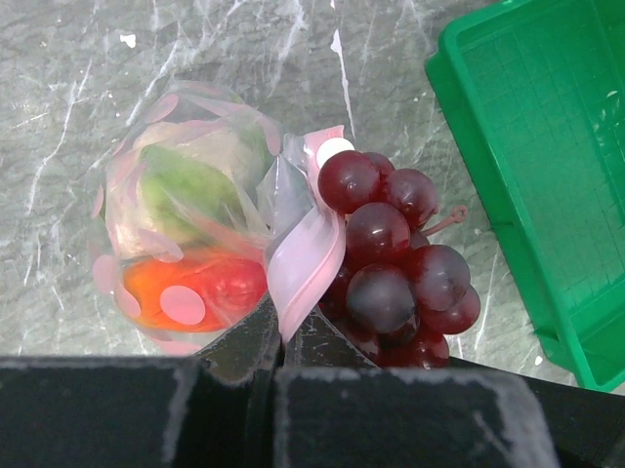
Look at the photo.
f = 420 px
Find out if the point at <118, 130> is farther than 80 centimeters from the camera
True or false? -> false
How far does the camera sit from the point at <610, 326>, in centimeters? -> 46.4 centimeters
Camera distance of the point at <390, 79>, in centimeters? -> 40.0 centimeters
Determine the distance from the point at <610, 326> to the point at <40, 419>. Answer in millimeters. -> 565 millimeters
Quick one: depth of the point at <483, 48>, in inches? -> 16.6 inches
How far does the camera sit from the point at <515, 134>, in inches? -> 17.0 inches
